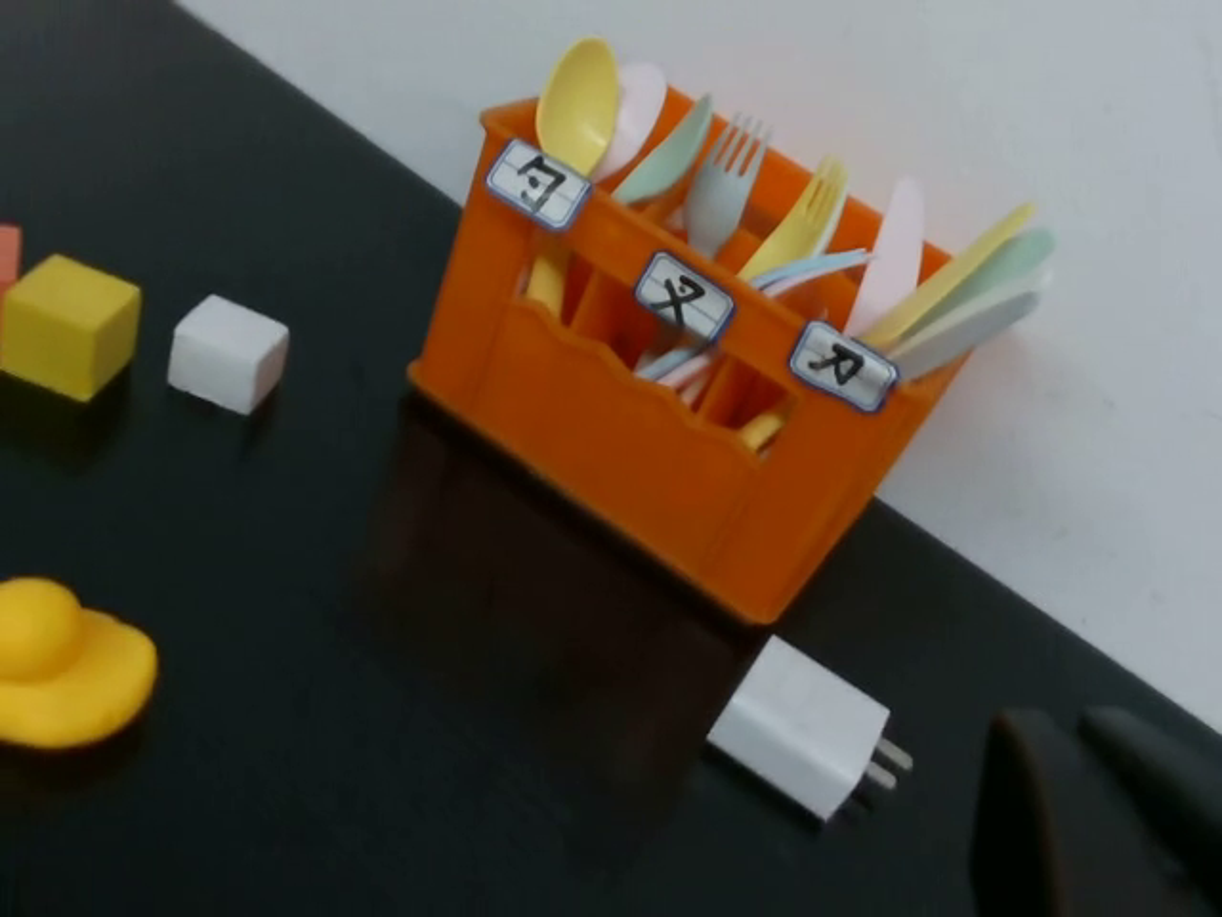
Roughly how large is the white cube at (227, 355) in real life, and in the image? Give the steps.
Actual size ≈ 4.3 cm
Edges: (176, 333), (279, 377)
Apparent size = √((279 − 176)² + (377 − 333)²) = 112 px
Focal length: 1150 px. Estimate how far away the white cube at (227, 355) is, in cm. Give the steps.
Depth = focal length × actual size ÷ apparent size = 1150 × 4.3 ÷ 112 = 44.2 cm
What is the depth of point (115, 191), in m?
0.53
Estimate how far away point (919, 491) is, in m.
0.58
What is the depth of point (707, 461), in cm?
45.5
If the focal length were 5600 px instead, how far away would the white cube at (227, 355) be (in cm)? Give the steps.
Depth = focal length × actual size ÷ apparent size = 5600 × 4.3 ÷ 112 = 215.0 cm
